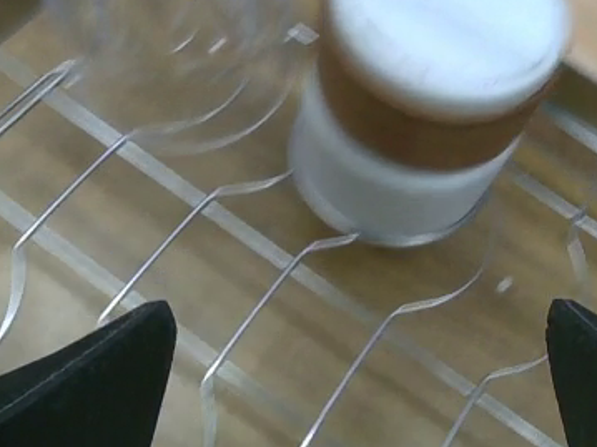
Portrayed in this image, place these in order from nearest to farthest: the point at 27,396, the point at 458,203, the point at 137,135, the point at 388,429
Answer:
the point at 27,396 → the point at 458,203 → the point at 388,429 → the point at 137,135

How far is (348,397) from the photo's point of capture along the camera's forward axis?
0.844ft

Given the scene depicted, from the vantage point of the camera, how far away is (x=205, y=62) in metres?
0.20

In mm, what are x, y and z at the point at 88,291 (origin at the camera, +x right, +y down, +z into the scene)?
(-81, 27, 269)

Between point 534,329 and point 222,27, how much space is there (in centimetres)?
18.1

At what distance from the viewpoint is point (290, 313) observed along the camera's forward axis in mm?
269

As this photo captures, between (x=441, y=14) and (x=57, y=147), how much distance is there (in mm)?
190

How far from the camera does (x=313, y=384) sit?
0.848 feet

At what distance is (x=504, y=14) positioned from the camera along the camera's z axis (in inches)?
6.53

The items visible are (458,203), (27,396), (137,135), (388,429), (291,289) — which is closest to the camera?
(27,396)

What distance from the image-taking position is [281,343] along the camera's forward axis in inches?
10.41

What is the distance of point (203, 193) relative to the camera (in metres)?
0.29

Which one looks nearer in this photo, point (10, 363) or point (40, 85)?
point (10, 363)

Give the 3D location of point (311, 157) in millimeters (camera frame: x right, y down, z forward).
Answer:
(5, -22, 215)

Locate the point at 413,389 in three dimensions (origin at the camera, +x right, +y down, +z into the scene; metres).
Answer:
(0.046, 0.067, 0.260)

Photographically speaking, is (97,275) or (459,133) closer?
(459,133)

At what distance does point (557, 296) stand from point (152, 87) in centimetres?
18.9

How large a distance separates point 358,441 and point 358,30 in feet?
0.52

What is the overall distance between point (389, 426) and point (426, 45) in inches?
6.10

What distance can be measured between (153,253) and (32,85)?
98mm

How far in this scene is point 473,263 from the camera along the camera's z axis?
0.28 m

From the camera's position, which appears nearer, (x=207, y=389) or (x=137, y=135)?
(x=207, y=389)

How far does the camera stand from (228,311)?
0.881 ft
